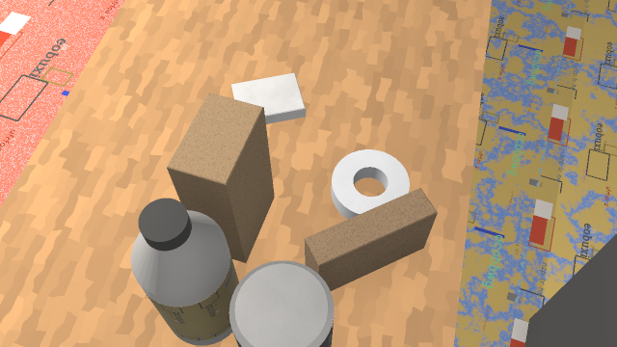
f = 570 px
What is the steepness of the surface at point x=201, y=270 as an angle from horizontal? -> roughly 58 degrees
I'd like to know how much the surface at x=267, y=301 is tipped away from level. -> roughly 0 degrees
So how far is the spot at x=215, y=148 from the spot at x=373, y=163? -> roughly 18 centimeters
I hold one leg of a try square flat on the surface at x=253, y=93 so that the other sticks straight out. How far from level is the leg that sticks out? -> roughly 90 degrees
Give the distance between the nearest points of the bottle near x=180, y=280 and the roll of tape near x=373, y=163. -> roughly 11 centimeters
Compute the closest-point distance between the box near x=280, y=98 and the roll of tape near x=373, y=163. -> roughly 7 centimeters
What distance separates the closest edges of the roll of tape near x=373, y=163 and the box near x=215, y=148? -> roughly 5 centimeters
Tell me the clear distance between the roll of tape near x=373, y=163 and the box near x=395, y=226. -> roughly 1 centimeter
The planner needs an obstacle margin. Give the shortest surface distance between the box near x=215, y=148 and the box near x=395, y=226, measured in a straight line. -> roughly 5 centimeters
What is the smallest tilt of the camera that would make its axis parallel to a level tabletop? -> roughly 58 degrees
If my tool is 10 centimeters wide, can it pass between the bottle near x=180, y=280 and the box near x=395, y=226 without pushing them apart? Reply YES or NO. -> NO
